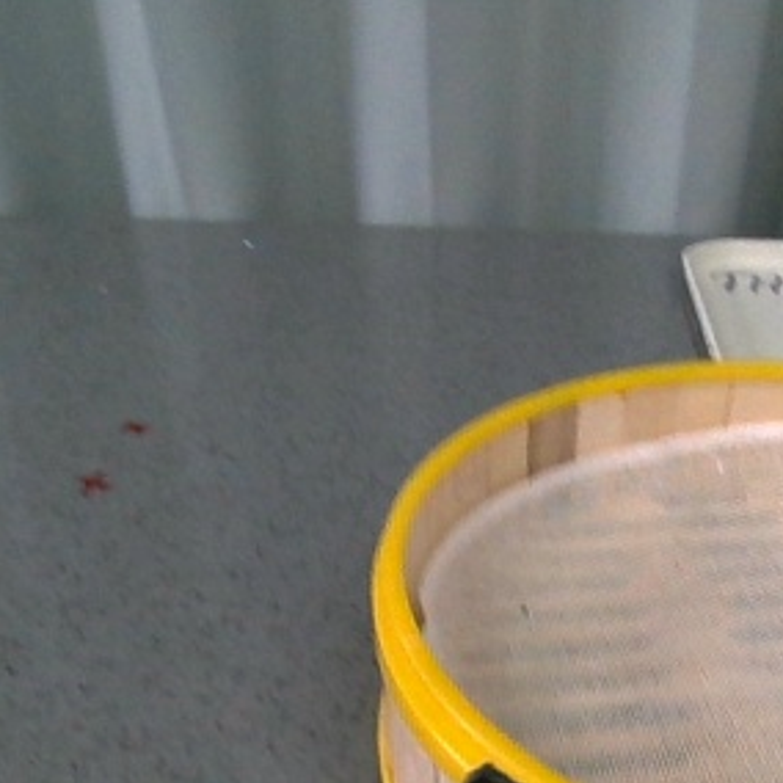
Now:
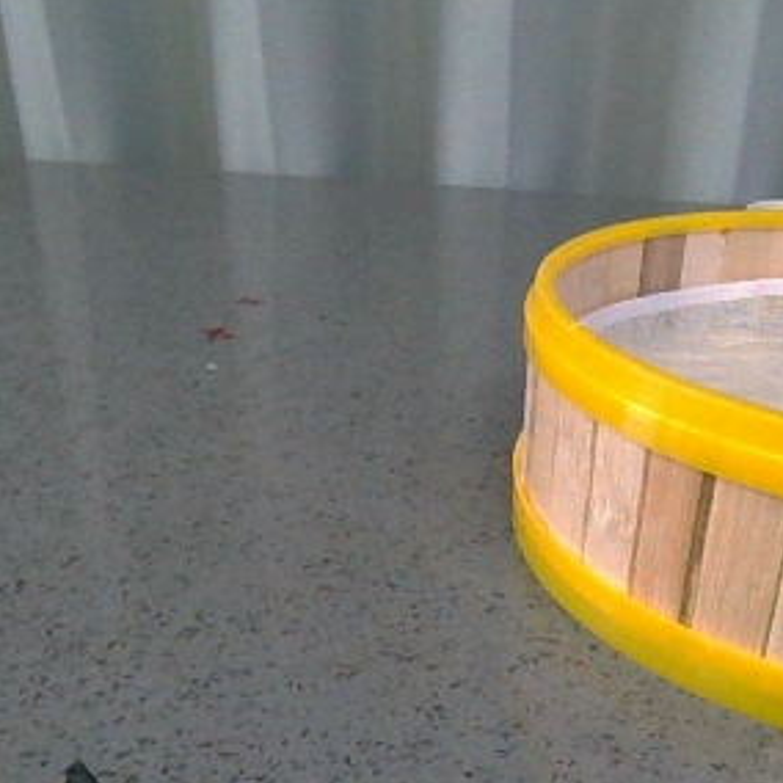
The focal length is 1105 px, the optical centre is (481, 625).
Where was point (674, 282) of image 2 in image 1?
[568, 453]
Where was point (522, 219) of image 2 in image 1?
[445, 270]
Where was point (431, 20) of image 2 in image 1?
[340, 53]
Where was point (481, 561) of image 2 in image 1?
out of view
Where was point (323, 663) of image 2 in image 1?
out of view
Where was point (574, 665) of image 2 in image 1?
out of view
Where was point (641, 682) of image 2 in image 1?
out of view
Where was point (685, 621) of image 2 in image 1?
out of view
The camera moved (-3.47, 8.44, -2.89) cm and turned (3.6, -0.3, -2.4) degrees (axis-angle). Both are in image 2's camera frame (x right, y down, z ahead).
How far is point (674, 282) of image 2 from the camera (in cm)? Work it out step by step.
In image 1: (568, 453)
Lens distortion: small
Without the rotation = (568, 453) rotated by (-3.6, 0.3, 2.4) degrees = (579, 527)
Disparity in y = 527 − 282 = 245 px
Pixels from centre = 527 − 625 = -98 px
Depth = (focal length × move down − pixels from centre × move ahead) / disparity = (1105 × 8.44 − (-98) × (-2.89)) / 245 = (9326.2 − 283.22) / 245 = 9042.98 / 245 = 36.9 cm
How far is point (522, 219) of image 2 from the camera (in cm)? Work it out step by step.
In image 1: (445, 270)
Lens distortion: small
Without the rotation = (445, 270) rotated by (-3.6, 0.3, 2.4) degrees = (465, 344)
Disparity in y = 344 − 219 = 125 px
Pixels from centre = 344 − 625 = -281 px
Depth = (focal length × move down − pixels from centre × move ahead) / disparity = (1105 × 8.44 − (-281) × (-2.89)) / 125 = (9326.2 − 812.09) / 125 = 8514.11 / 125 = 68.1 cm
